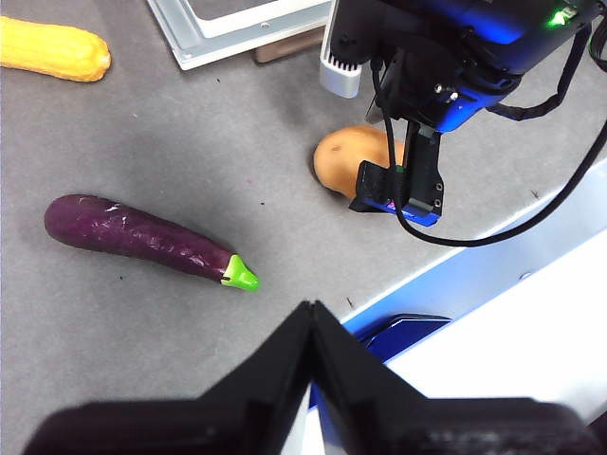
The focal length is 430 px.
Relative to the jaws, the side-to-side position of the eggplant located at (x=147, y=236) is 12.1 centimetres to the left.
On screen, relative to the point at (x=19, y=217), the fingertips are lower.
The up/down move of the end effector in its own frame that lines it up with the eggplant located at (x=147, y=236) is 4.6 centimetres down.
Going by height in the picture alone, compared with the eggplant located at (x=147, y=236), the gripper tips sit lower.
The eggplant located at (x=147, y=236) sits 31.9 centimetres from the camera.
